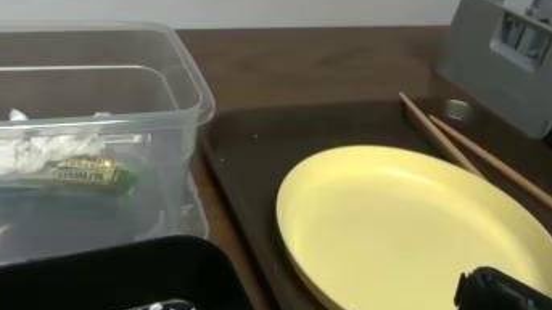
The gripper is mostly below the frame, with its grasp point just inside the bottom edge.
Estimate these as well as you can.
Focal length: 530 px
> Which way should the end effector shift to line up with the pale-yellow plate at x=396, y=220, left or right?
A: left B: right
B
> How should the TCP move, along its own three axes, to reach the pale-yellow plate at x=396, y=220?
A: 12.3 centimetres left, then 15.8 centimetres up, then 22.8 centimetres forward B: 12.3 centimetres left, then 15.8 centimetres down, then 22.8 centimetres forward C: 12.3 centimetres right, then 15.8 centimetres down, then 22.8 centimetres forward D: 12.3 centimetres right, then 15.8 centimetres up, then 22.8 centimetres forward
C
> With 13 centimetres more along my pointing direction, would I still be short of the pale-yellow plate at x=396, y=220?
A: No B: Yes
B
